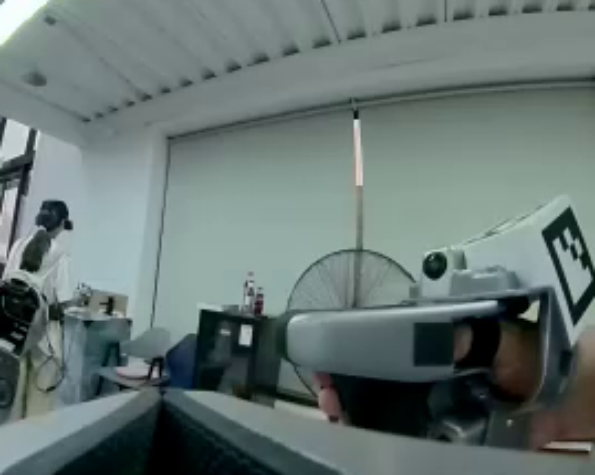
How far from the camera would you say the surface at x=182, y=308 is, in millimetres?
Roughly 2650 millimetres

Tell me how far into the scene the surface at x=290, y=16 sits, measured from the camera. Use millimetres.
Roughly 1915 millimetres

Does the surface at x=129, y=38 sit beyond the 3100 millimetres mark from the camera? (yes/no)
No

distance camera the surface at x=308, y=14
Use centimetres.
Roughly 190.6 centimetres

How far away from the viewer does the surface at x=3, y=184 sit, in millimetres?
Roughly 4091 millimetres

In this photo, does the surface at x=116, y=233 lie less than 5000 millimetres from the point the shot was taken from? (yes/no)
Yes

